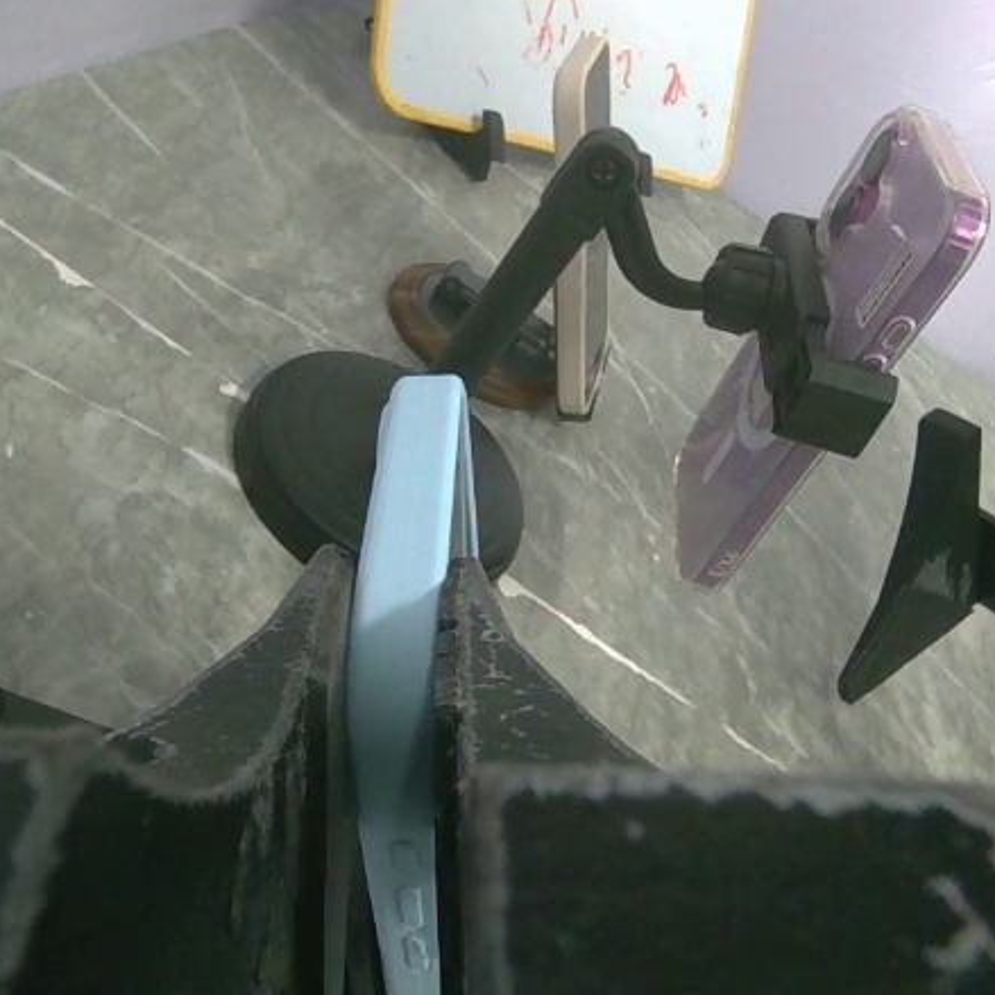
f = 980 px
how much to nudge the hand left or right for the purple-cased phone
(a) 0.123m to the left
(b) 0.123m to the right
Answer: (b) 0.123m to the right
How far must the jaws travel forward to reach the level of the purple-cased phone?
(a) 0.378m
(b) 0.074m
(c) 0.220m
(d) 0.127m
Answer: (d) 0.127m
